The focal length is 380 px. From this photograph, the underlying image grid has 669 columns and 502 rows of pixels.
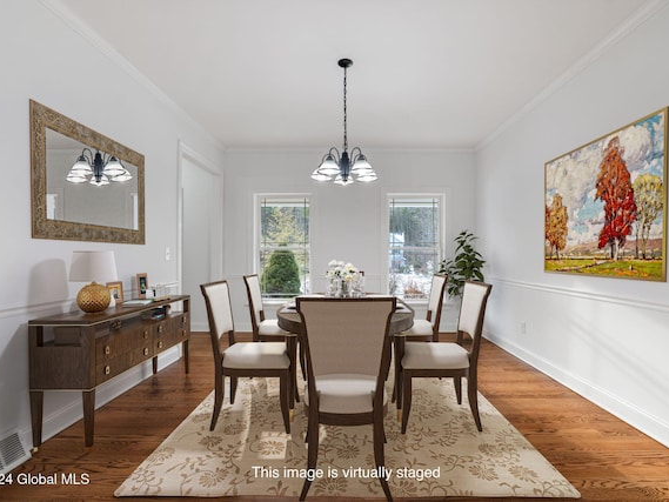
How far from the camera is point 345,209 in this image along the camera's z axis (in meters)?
5.82

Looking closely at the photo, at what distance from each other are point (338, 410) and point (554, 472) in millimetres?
1269

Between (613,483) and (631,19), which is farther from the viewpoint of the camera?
(631,19)

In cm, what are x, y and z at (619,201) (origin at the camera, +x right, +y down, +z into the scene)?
(212, -37, 277)

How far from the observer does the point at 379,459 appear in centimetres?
188

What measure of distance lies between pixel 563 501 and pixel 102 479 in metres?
2.38

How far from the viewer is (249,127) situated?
490 centimetres

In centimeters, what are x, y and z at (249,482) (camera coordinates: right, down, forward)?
(-44, 122, 202)

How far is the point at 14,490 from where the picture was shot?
1984 mm

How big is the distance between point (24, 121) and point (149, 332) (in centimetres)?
163

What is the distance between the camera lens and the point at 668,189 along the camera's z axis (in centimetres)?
234

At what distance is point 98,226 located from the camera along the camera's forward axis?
2.99 metres

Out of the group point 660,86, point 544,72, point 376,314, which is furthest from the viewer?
point 544,72

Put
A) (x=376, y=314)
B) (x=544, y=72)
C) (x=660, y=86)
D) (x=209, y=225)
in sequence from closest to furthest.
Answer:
1. (x=376, y=314)
2. (x=660, y=86)
3. (x=544, y=72)
4. (x=209, y=225)

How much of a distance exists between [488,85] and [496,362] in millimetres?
2884

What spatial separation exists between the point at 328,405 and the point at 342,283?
55.3 inches

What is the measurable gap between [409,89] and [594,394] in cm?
314

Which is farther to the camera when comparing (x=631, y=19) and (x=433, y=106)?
(x=433, y=106)

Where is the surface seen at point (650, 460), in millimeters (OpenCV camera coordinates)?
(1851, 1224, 2168)

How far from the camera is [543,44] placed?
2890 millimetres

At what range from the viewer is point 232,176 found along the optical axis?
5874 millimetres

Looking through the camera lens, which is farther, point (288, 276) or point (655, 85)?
point (288, 276)

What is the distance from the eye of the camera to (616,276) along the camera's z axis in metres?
2.79
